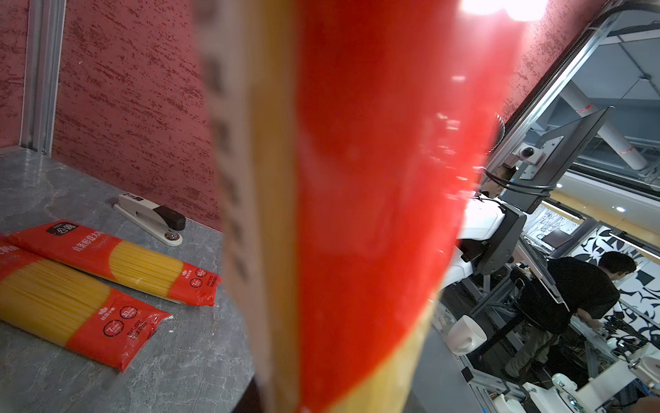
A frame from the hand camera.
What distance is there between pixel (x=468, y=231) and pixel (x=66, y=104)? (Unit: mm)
Approximately 854 mm

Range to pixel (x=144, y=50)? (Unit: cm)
Approximately 49.6 cm

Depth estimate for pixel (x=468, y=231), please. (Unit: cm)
Approximately 33.6 cm

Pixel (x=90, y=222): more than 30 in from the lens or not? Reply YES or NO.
NO

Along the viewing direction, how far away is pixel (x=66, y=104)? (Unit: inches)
Approximately 20.7 in

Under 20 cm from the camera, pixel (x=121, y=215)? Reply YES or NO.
NO

